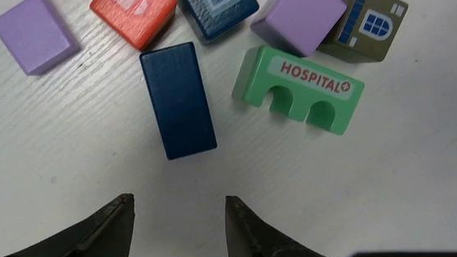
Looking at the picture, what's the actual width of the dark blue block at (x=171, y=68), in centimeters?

2.9 centimeters

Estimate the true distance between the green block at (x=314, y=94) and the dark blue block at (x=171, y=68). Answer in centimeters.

7.5 centimeters

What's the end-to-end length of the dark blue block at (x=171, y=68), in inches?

2.3 inches

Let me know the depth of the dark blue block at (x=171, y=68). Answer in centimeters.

17.1 centimeters

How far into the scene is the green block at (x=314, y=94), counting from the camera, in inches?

6.5 inches

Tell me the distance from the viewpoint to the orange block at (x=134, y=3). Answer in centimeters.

14.8 centimeters

